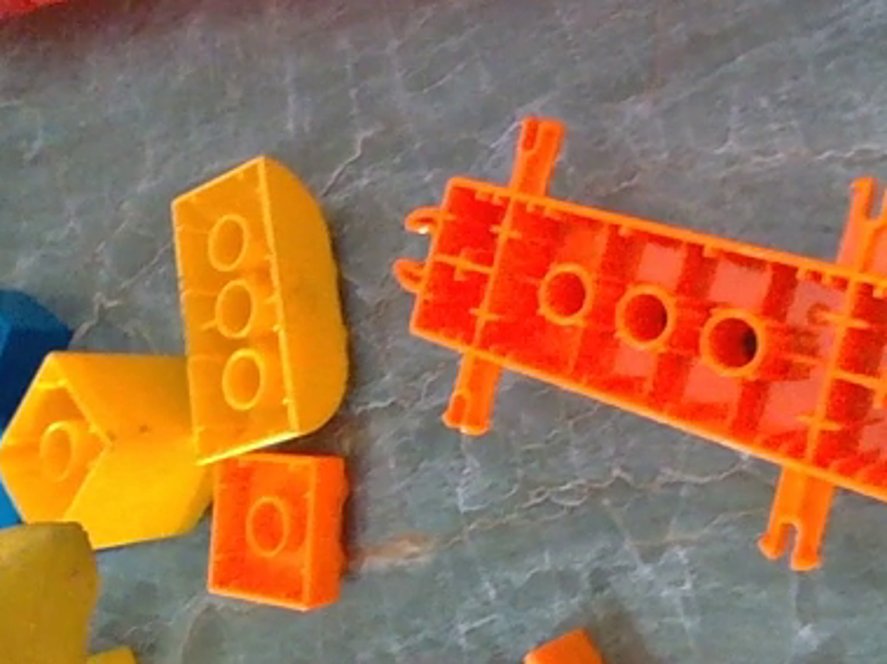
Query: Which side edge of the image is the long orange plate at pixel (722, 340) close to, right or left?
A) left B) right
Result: B
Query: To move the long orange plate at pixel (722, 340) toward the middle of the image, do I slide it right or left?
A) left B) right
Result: A
